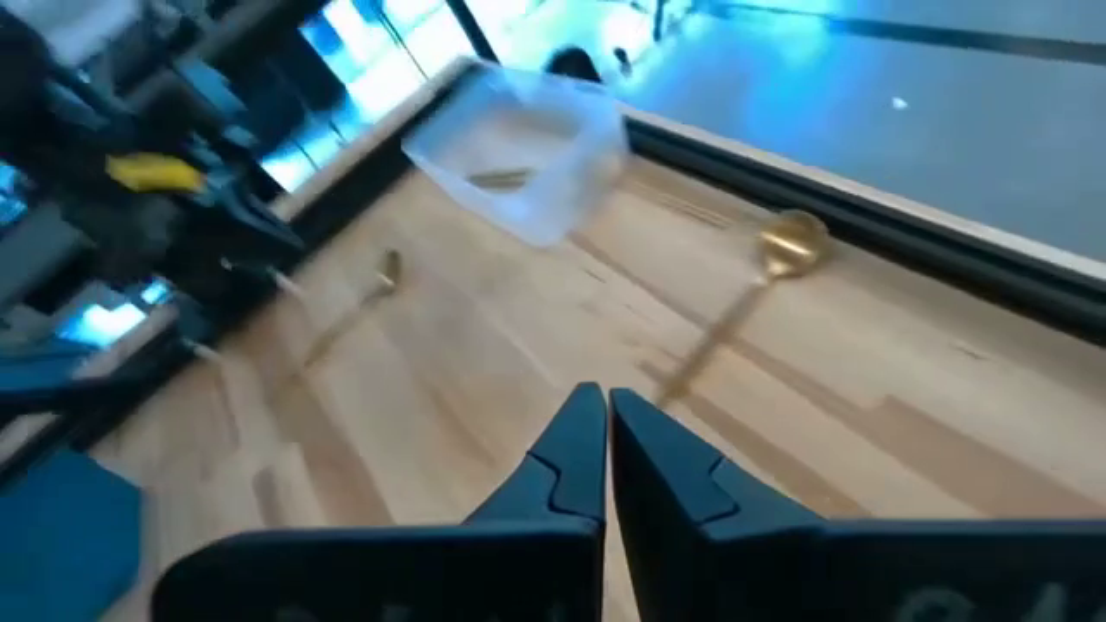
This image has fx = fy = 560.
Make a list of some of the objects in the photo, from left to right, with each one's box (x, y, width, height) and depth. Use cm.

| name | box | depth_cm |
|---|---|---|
| gold spoon | [302, 249, 101, 119] | 51.3 |
| clear plastic container | [403, 67, 226, 180] | 53.1 |
| gold spoon | [657, 211, 174, 197] | 33.5 |

